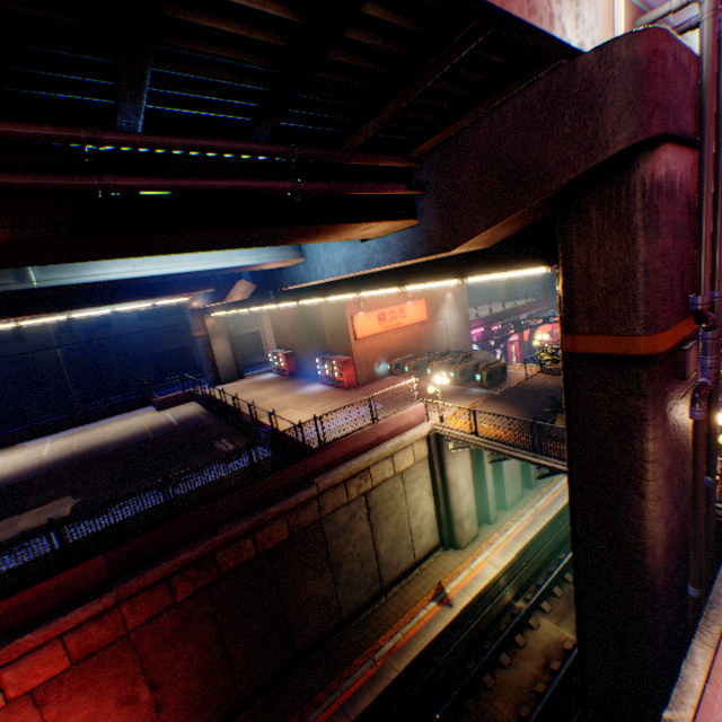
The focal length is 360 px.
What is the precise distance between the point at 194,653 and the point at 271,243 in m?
12.0

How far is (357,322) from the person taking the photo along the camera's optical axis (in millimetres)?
23188

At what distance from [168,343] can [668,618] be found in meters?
42.7

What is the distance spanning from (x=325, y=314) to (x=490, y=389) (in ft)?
39.1

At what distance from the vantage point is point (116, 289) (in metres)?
18.6

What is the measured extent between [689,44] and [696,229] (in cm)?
541

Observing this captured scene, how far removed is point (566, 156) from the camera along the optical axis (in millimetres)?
5539

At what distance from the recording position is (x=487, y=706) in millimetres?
11758

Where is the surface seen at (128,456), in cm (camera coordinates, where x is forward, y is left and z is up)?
(1845, 1191, -487)

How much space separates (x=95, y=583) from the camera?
9.24m

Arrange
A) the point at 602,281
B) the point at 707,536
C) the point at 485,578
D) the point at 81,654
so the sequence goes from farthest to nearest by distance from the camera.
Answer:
the point at 485,578 → the point at 81,654 → the point at 707,536 → the point at 602,281

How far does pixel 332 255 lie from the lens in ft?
36.4

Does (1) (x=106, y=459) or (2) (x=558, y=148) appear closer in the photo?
(2) (x=558, y=148)

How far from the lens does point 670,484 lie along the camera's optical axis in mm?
6875

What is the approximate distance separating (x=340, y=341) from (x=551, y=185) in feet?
62.5

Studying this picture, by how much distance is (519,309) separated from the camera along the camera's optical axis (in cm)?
4259

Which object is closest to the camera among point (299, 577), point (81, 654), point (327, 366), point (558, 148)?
point (558, 148)

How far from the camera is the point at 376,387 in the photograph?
75.5 ft

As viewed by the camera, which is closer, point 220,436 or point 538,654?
point 538,654

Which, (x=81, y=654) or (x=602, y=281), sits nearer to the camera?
(x=602, y=281)

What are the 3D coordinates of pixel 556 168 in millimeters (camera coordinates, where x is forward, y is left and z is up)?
(5691, -3086, 3032)

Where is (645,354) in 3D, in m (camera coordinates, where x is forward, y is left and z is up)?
(5.89, -4.65, 0.10)

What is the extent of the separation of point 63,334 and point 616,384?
4324cm
